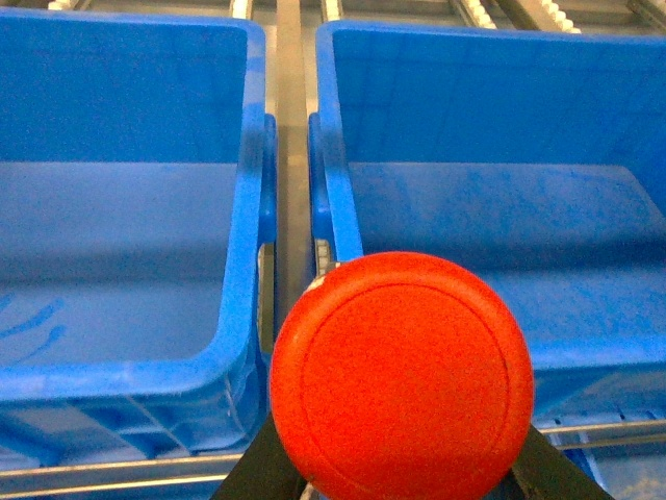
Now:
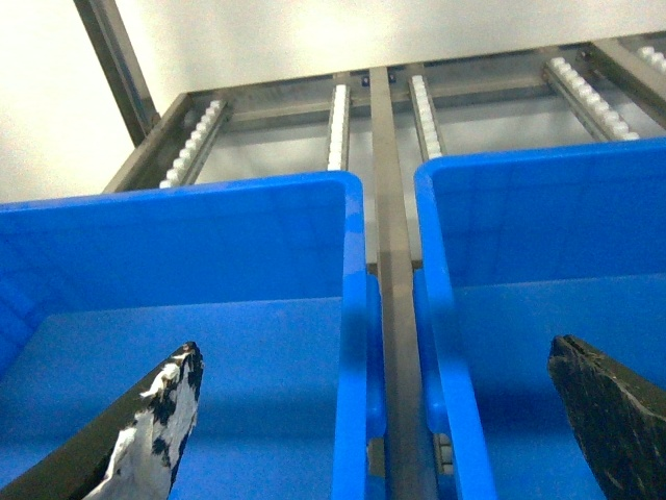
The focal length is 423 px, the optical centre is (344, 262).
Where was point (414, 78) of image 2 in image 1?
out of view
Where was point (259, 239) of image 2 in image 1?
[154, 87]
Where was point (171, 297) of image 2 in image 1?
[49, 151]
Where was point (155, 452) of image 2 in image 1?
on the gripper
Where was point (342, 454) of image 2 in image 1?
[237, 230]
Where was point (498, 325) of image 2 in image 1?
[381, 196]
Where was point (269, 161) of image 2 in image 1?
hidden
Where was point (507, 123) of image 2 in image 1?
hidden
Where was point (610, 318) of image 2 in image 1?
[470, 195]
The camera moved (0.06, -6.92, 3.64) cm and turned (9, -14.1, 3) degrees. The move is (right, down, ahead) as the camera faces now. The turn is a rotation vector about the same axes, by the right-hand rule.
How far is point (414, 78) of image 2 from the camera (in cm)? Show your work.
Same point in image 1: out of view, so can't triangulate
Estimated depth ≈ 89.2 cm
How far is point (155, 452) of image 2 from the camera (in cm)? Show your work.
Same point in image 1: it moves with the camera, so can't triangulate
Estimated depth ≈ 7.9 cm
